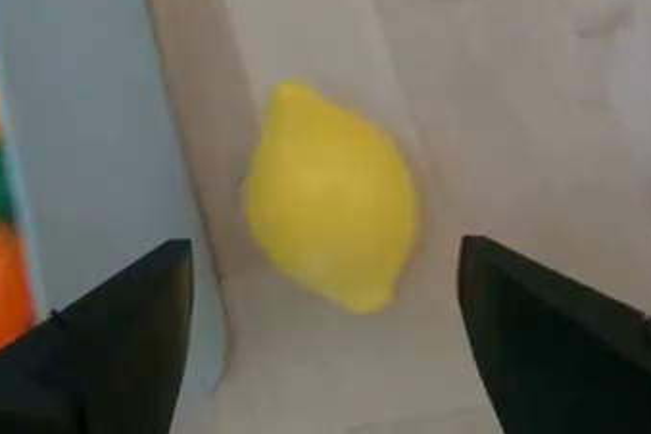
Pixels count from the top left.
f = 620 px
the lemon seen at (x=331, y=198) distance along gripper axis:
1.4 inches
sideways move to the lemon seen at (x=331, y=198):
0.2 inches right
